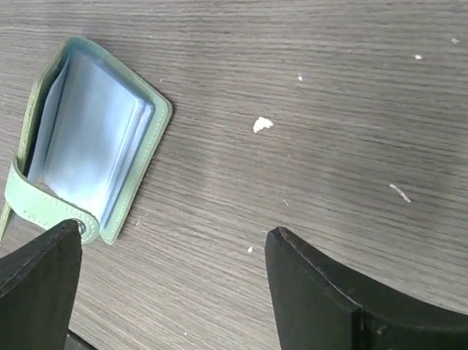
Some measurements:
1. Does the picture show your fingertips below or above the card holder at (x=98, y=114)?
below
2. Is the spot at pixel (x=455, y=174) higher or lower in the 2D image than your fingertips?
higher
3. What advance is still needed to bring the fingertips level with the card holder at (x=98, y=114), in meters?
roughly 0.104 meters
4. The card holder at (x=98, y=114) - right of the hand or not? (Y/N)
N
